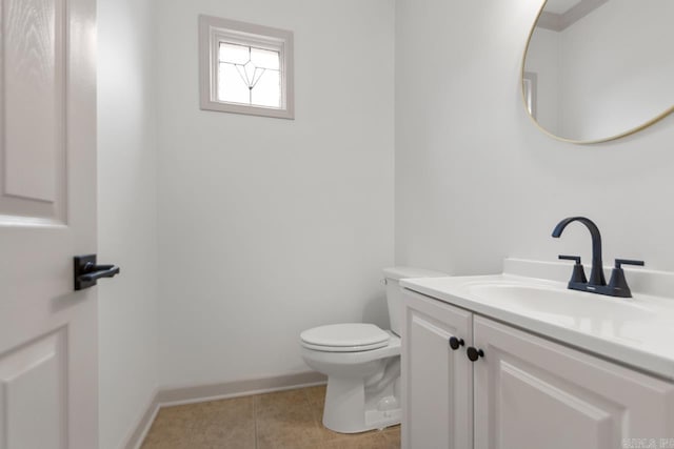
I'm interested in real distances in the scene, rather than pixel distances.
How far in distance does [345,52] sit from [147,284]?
1926 mm

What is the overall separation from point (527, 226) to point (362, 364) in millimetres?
970

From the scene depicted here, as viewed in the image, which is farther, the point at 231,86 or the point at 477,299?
the point at 231,86

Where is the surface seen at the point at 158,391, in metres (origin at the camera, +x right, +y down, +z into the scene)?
(-1.03, 0.96, 1.82)

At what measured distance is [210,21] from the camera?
75.9 inches

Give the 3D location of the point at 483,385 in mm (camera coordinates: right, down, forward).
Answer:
(356, 391, 766)

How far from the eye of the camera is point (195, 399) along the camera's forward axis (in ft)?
6.14

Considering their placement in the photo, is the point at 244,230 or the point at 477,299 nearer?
the point at 477,299

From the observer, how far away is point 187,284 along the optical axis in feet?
6.19

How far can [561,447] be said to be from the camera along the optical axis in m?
0.57

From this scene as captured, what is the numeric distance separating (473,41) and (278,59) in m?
1.25

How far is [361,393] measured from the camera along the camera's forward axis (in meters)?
1.61

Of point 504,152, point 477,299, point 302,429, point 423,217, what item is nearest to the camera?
point 477,299

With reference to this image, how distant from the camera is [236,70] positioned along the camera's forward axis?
2082 millimetres

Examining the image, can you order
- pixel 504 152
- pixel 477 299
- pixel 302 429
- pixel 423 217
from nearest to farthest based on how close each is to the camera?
pixel 477 299
pixel 504 152
pixel 302 429
pixel 423 217

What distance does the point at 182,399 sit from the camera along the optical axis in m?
1.85

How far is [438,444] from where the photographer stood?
0.94 m

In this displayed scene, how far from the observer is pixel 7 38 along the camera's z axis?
50 cm

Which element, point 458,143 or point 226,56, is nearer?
point 458,143

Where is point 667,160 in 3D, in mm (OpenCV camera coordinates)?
(892, -174, 853)

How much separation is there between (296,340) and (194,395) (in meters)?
0.66

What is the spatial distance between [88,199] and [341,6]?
2.14 m

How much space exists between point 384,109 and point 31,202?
2.10m
